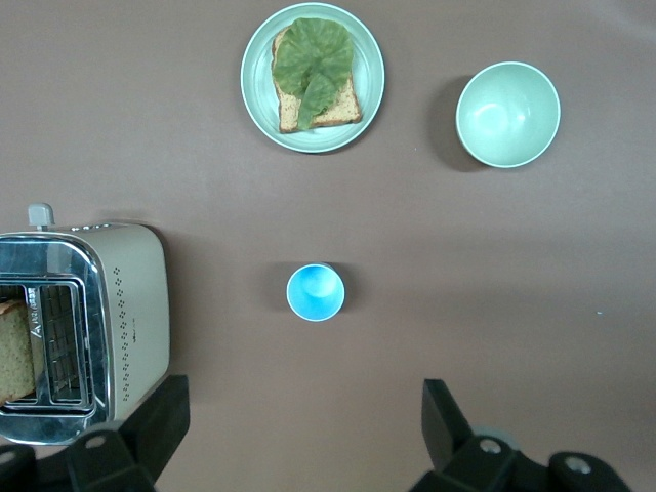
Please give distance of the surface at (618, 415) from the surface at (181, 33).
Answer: About 88.6 centimetres, straight-line.
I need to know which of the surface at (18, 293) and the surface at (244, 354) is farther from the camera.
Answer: The surface at (244, 354) is the more distant one.
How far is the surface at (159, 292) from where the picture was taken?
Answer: Estimated at 57.4 centimetres.
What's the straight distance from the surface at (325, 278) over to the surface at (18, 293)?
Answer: I'd say 38.5 centimetres.
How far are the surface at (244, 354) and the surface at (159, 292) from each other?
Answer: Approximately 16.2 centimetres.
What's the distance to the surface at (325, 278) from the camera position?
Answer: Roughly 59.6 centimetres.
